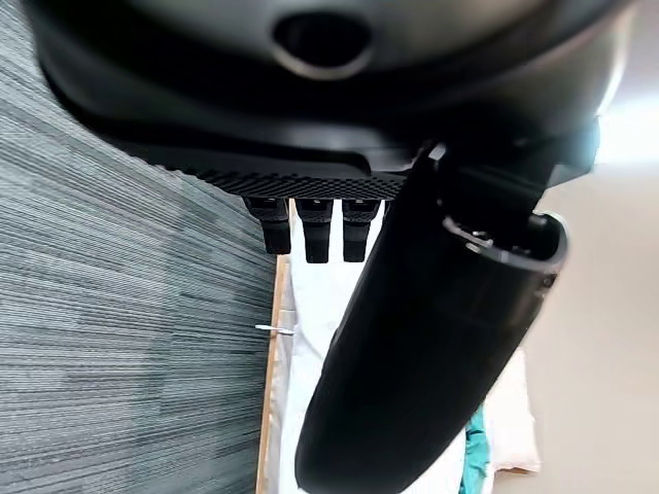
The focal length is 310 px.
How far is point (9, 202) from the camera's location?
53.8cm

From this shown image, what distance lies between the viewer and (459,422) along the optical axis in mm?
65

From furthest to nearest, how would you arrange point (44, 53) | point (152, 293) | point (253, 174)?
point (152, 293) > point (253, 174) > point (44, 53)

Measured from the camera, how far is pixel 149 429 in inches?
28.84

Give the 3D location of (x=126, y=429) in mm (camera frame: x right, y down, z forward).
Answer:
(-482, 377, 688)

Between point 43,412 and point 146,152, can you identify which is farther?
point 43,412

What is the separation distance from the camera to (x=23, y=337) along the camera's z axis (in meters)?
0.545

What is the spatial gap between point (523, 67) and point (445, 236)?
0.026 m

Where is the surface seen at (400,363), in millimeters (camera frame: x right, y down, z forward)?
(11, 20, 60)

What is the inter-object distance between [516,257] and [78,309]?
0.809m

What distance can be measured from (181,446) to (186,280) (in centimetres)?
42.2

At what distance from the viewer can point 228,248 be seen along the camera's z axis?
3.214 ft

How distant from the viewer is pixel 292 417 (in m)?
0.602

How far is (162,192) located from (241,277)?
345 millimetres

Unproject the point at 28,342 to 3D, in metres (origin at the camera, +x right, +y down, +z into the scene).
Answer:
(-0.564, 0.149, 0.551)

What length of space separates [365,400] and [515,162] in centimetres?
5.4

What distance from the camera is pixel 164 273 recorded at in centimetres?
79.2

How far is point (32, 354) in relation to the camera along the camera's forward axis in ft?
1.819

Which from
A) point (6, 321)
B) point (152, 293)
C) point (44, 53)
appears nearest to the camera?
point (44, 53)

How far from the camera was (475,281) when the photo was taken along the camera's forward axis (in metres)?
0.053

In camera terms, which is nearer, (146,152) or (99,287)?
(146,152)

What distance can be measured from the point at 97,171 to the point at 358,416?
2.726 ft

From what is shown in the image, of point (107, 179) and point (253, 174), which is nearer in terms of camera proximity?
point (253, 174)
